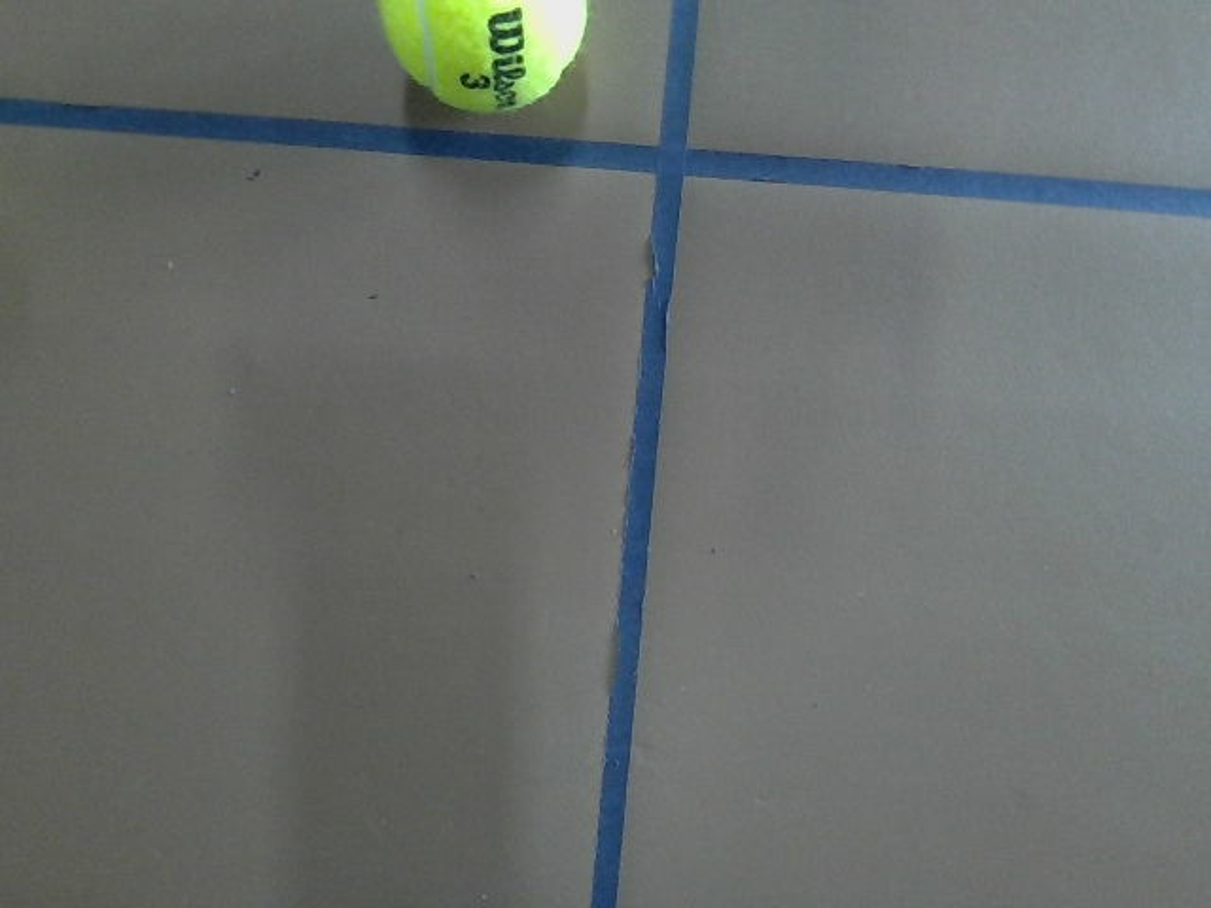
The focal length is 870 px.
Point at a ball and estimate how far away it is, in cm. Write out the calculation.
Pixel: (485, 55)
Endpoints: (398, 56), (574, 56)
Apparent span = 574 - 398 = 176 px
True span ~ 5.9 cm
Distance from the camera = focal length * true span / apparent span = 870 * 5.9 / 176 = 29.2 cm
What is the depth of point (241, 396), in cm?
34.4
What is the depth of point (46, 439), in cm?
34.8
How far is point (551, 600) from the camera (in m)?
0.34
